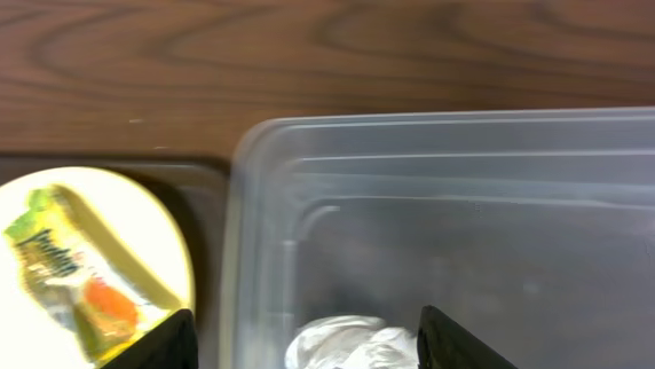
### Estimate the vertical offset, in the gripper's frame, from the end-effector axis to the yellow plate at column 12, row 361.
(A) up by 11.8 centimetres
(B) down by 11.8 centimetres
B

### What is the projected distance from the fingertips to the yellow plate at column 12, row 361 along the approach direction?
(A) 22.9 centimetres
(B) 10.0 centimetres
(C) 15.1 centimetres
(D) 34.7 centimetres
B

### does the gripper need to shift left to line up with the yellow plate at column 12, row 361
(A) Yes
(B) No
A

